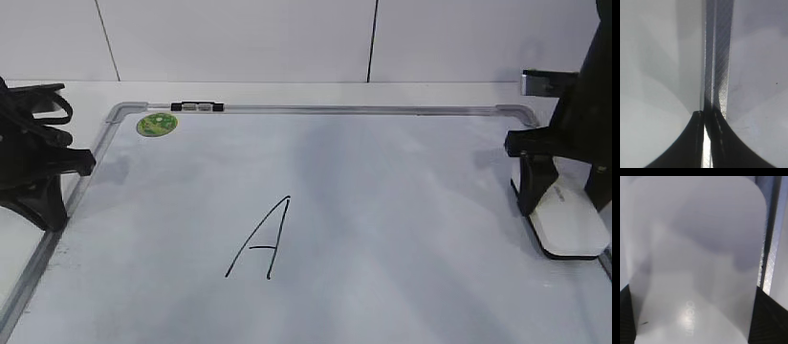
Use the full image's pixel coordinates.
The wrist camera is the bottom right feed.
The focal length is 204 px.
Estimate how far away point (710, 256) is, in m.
0.091
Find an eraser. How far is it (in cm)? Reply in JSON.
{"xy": [694, 263], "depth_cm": 9.2}
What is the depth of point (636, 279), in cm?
9.6
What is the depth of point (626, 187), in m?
0.123
